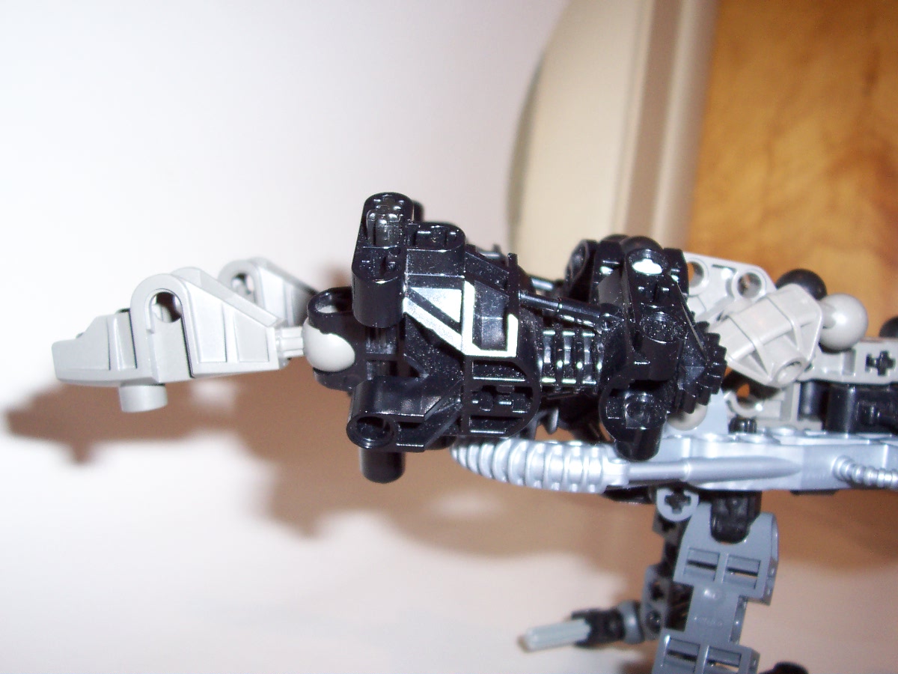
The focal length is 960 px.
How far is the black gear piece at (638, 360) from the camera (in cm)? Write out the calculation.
Edge pixels: (584, 240), (648, 458)
Actual span ≈ 4.1 cm
Apparent span = √((648 − 584)² + (458 − 240)²) = 227 px
Distance from the camera = focal length × actual span / apparent span = 960 × 4.1 / 227 = 17.3 cm
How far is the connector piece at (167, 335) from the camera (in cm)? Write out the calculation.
Edge pixels: (56, 376), (314, 292)
Actual span ≈ 4.5 cm
Apparent span = √((314 − 56)² + (376 − 292)²) = 271 px
Distance from the camera = focal length × actual span / apparent span = 960 × 4.5 / 271 = 15.9 cm
